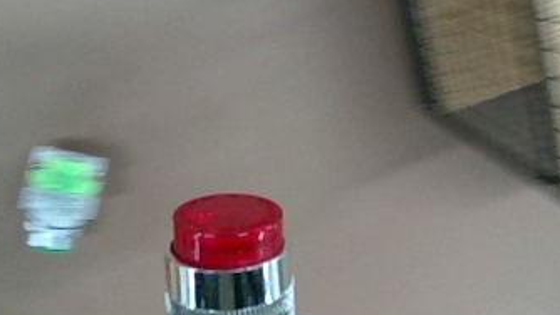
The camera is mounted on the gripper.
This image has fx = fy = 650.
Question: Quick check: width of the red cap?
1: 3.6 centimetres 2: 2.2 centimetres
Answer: 2

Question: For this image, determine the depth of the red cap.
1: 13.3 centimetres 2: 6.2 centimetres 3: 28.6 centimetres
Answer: 1

